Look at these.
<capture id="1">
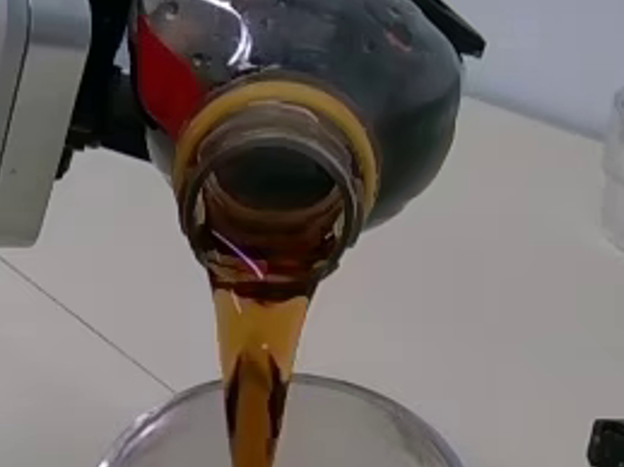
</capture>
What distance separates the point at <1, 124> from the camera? 13.1 cm
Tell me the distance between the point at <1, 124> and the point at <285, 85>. 4.1 cm
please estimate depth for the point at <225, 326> 13.1 cm
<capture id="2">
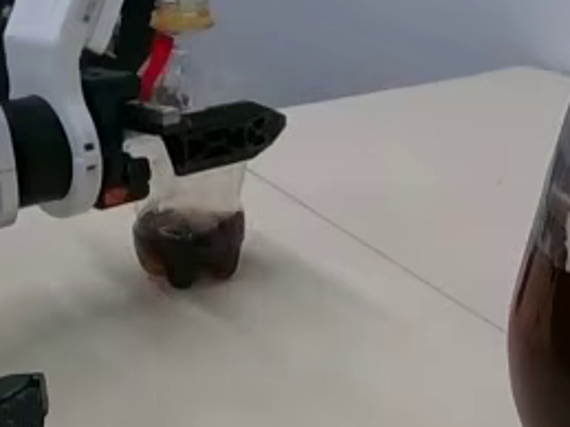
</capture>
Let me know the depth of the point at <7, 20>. 38.7 cm
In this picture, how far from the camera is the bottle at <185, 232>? 45.0 cm
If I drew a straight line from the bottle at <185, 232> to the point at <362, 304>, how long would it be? 10.0 cm
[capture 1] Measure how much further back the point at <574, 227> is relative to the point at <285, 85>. 44.7 cm
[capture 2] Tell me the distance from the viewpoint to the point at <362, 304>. 45.5 cm
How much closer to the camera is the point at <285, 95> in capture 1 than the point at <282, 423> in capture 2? 23.8 cm
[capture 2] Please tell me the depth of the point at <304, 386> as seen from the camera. 38.5 cm
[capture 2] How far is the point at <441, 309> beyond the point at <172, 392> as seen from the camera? 7.3 cm
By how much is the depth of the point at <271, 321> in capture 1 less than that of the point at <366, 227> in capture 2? 40.6 cm
